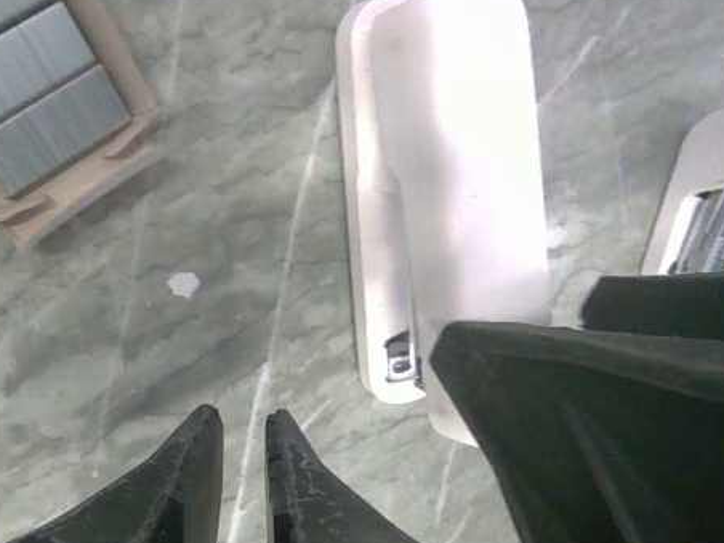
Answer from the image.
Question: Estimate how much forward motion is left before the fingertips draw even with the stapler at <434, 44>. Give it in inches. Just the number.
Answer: 2.1

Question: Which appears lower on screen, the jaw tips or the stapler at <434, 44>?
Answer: The jaw tips

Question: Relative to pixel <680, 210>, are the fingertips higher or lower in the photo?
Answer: Lower

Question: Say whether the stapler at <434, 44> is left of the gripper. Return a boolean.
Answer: False

